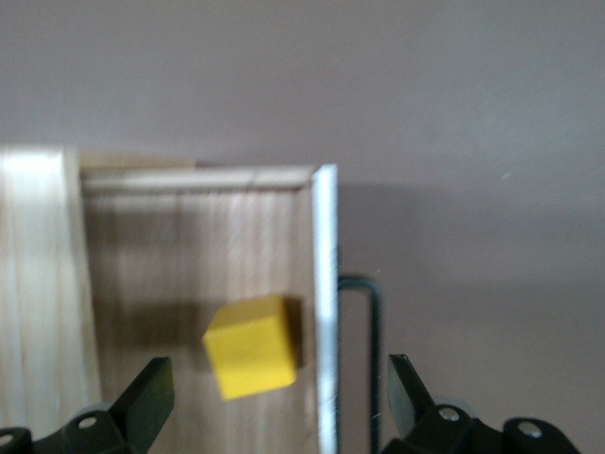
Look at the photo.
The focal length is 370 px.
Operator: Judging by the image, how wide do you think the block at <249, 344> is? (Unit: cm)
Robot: 5.2 cm wide.
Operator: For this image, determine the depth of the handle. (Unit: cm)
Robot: Roughly 24.1 cm from the viewpoint.
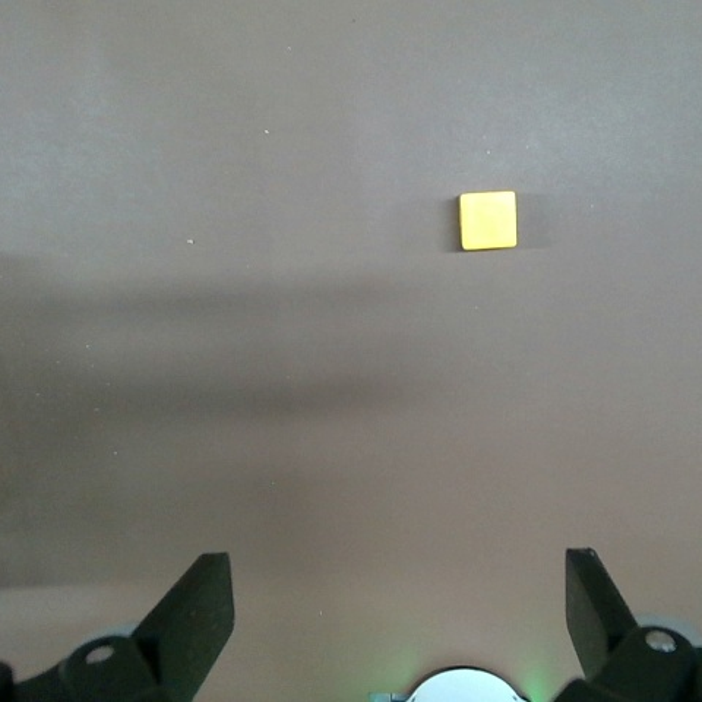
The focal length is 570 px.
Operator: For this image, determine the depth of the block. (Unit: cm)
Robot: Roughly 51.9 cm from the viewpoint.
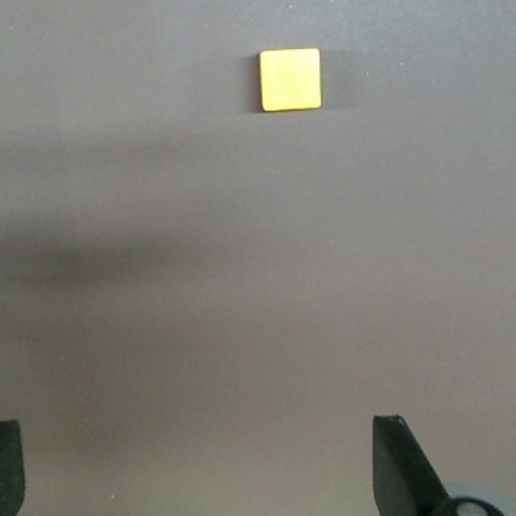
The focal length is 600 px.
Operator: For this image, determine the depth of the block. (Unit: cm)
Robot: Roughly 51.0 cm from the viewpoint.
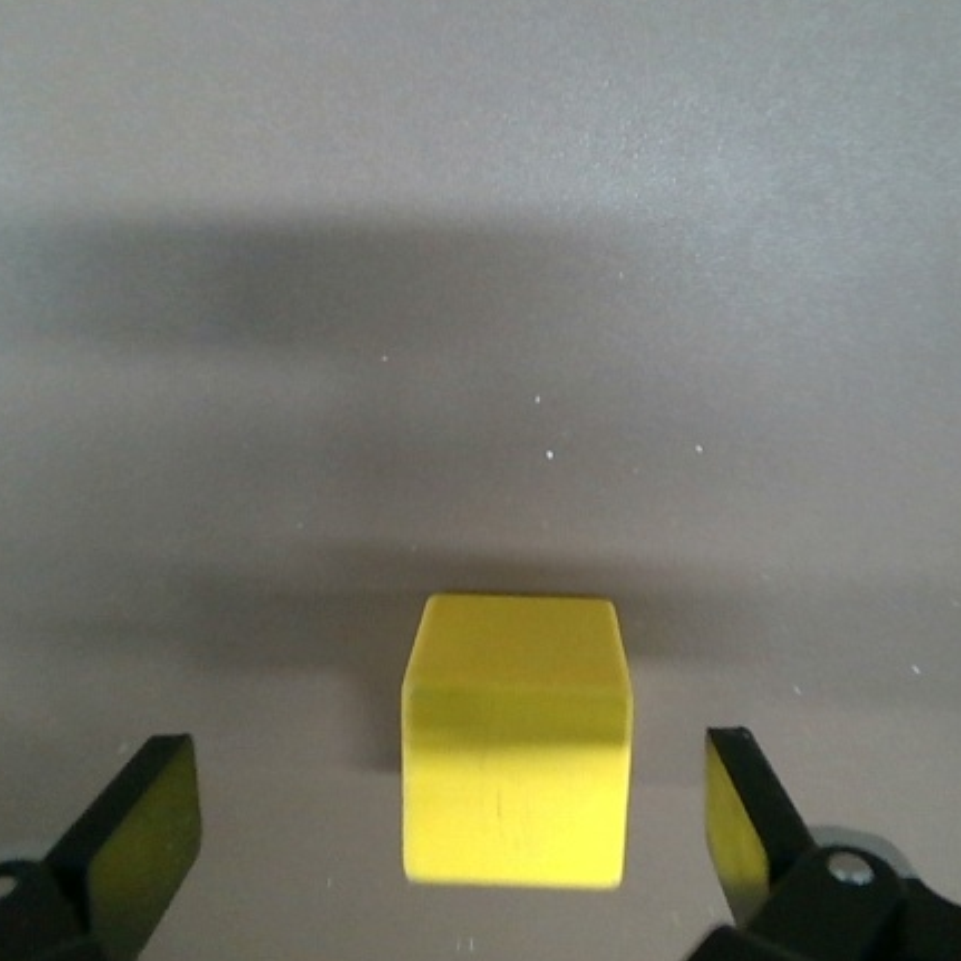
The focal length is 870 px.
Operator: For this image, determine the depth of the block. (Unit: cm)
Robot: Roughly 18.8 cm from the viewpoint.
